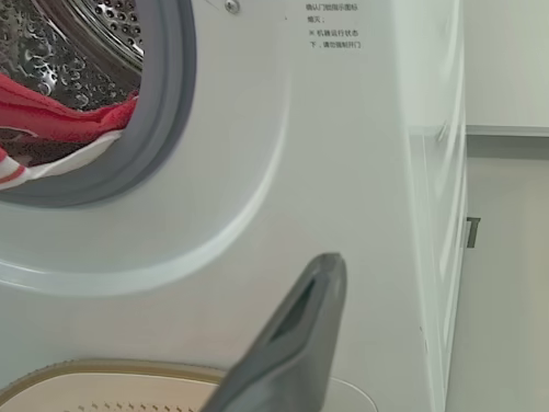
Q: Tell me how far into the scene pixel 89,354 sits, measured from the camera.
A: 517 millimeters.
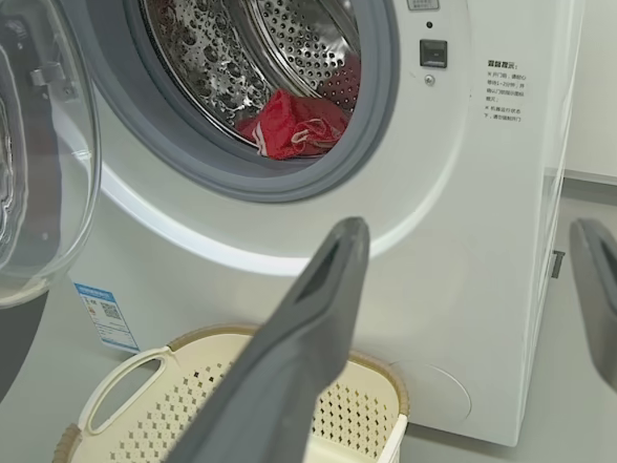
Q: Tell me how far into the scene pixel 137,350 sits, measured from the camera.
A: 727 millimeters.
